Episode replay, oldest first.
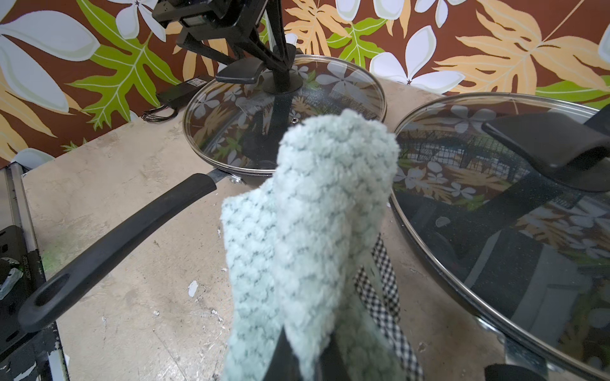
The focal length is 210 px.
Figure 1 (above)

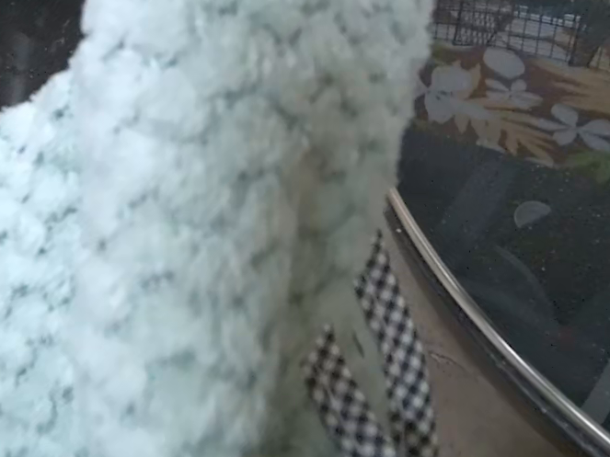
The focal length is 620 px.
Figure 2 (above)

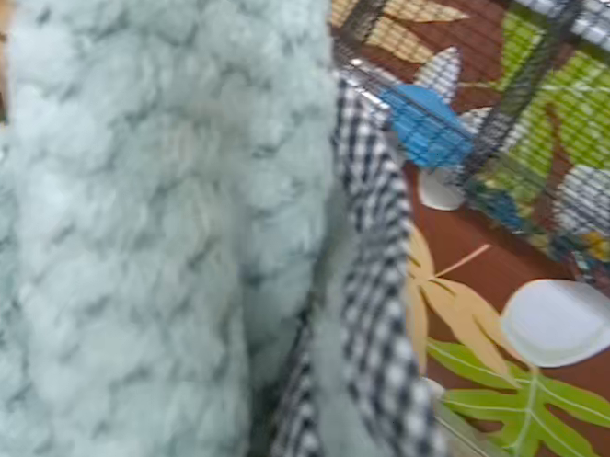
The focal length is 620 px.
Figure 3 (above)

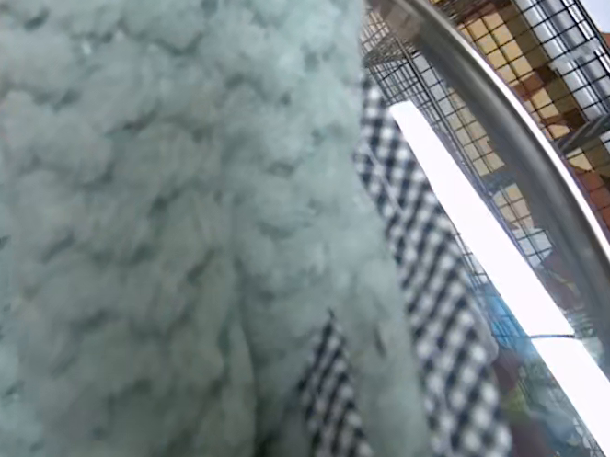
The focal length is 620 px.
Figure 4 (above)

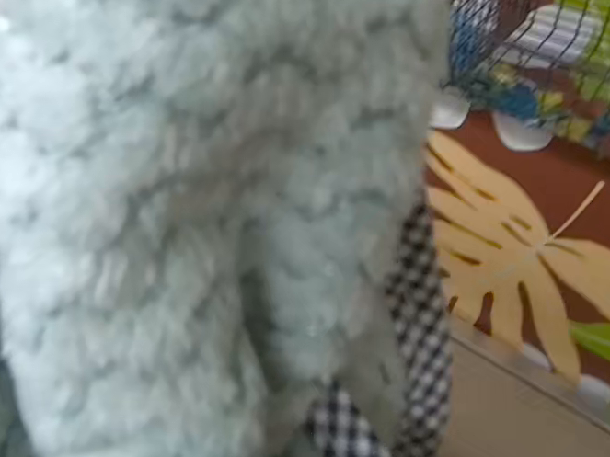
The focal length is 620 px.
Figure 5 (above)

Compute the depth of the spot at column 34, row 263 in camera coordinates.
roughly 62 millimeters
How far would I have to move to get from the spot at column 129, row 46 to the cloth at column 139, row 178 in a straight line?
roughly 12 millimeters
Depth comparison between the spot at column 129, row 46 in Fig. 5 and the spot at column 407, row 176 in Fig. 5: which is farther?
the spot at column 407, row 176 in Fig. 5
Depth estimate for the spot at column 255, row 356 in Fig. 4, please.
roughly 75 millimeters
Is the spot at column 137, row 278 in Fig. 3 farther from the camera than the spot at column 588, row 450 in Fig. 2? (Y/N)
N
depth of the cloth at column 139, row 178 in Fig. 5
roughly 61 millimeters
